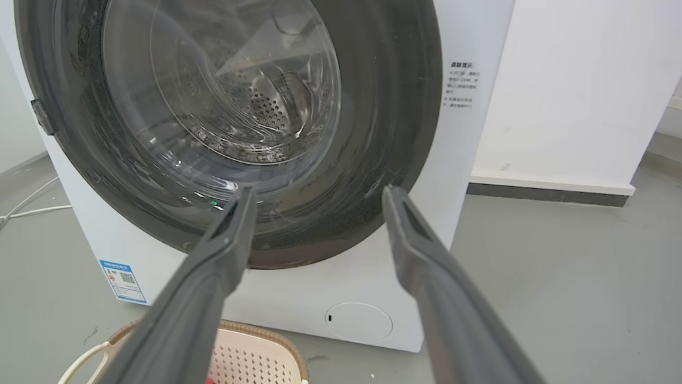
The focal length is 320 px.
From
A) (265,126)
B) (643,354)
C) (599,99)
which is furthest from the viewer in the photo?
(599,99)

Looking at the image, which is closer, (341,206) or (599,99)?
(341,206)

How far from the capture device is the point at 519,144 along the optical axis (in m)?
0.967

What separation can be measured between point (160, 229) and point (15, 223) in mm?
863

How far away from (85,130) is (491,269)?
850 millimetres

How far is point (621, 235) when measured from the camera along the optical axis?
916 millimetres

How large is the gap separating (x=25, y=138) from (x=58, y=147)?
3.175 ft

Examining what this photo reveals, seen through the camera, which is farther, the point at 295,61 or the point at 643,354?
the point at 643,354

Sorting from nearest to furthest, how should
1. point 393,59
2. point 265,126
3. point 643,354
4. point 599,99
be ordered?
1. point 393,59
2. point 265,126
3. point 643,354
4. point 599,99

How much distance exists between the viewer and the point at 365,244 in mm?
479

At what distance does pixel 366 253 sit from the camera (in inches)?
19.31

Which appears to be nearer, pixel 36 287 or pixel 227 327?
pixel 227 327

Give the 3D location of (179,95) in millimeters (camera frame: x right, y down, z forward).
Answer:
(-232, -138, 443)

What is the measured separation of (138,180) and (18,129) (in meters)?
1.080

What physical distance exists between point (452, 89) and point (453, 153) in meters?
0.074

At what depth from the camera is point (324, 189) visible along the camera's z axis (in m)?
0.408

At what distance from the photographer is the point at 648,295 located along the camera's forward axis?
2.436 feet

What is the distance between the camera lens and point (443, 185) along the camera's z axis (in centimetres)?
40.9

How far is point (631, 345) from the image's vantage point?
0.643m

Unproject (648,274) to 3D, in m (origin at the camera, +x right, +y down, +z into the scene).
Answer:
(0.712, 0.191, 0.794)

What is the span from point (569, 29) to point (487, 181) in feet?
1.470

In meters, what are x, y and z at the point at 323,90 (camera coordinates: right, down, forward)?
(-0.022, -0.122, 0.385)

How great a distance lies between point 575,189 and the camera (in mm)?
1018
